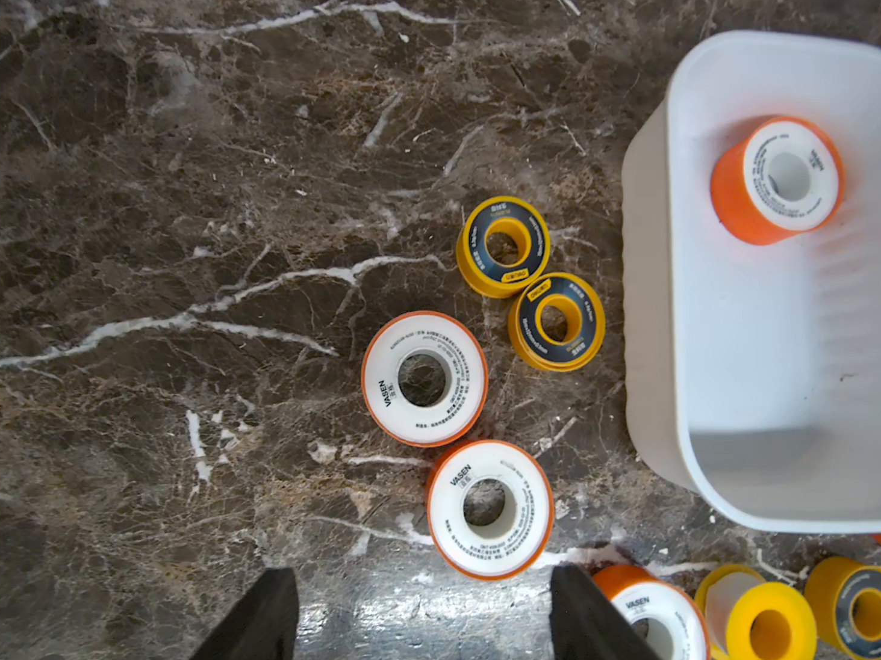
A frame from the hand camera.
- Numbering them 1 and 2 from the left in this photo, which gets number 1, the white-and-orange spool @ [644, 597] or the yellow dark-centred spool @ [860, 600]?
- The white-and-orange spool
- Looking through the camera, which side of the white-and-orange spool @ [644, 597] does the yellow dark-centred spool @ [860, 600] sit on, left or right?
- Right
